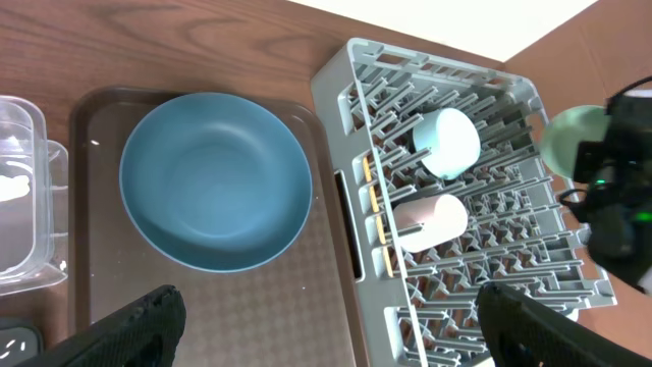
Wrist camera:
### Can I get the width of the dark blue bowl @ (216,181)? In inches, please. Roughly is fine. Tell me briefly.
I'd put it at 8 in.

### Give me the depth of the dark blue bowl @ (216,181). In inches, please. Roughly is fine. Tell me briefly.
That's 16 in.

### Q: distance between the dark blue bowl @ (216,181) and the brown tray @ (275,312)? In inches, please. Roughly is fine. Tell me briefly.
About 7 in apart.

